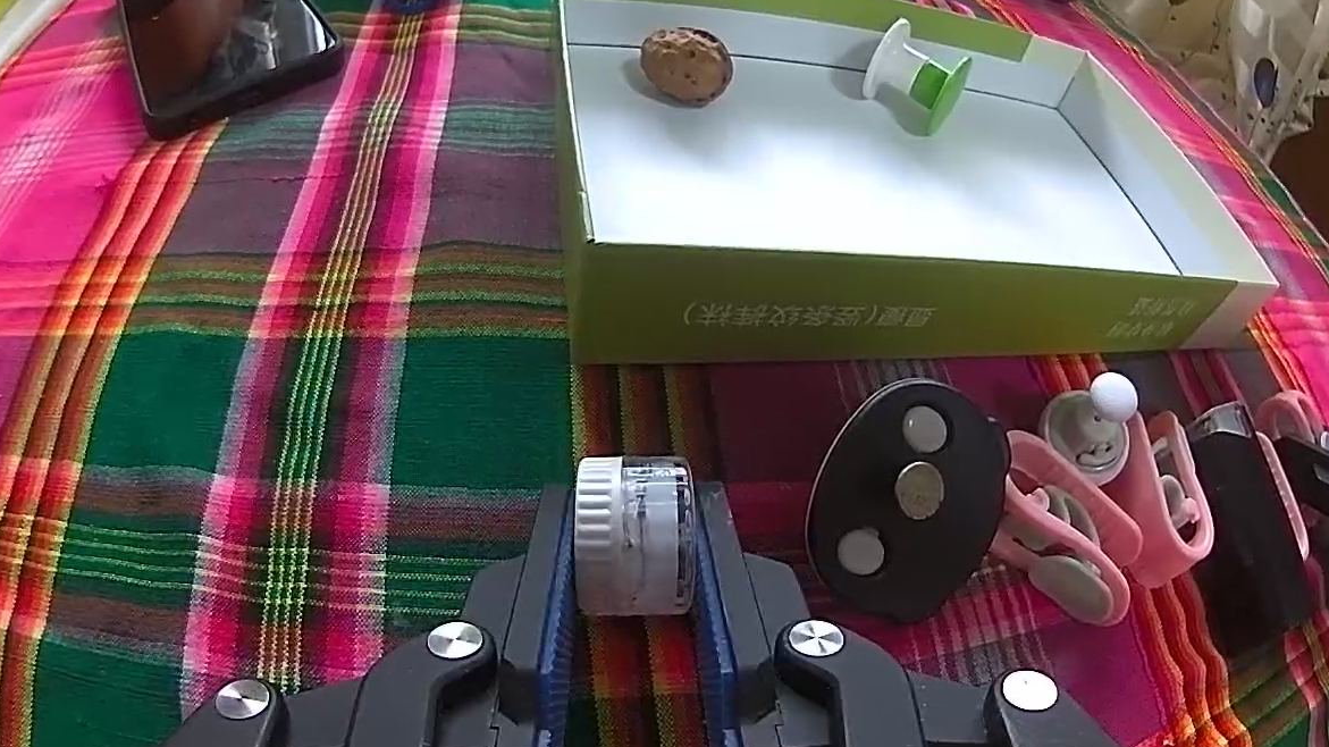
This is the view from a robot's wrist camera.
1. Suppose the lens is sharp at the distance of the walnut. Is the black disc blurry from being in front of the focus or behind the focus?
in front of the focus
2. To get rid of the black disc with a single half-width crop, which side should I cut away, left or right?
right
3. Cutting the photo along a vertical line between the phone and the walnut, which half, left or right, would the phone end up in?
left
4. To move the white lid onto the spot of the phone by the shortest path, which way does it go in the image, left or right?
left
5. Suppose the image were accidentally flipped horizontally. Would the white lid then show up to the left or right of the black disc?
right
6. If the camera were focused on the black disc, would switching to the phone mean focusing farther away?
yes
